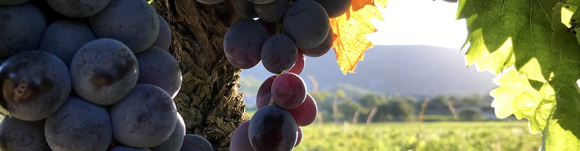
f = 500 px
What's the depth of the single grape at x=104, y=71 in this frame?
Roughly 12 cm
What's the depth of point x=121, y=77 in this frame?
Roughly 12 cm
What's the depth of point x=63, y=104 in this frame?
Roughly 12 cm
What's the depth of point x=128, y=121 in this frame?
Roughly 12 cm
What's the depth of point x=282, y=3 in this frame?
Roughly 13 cm
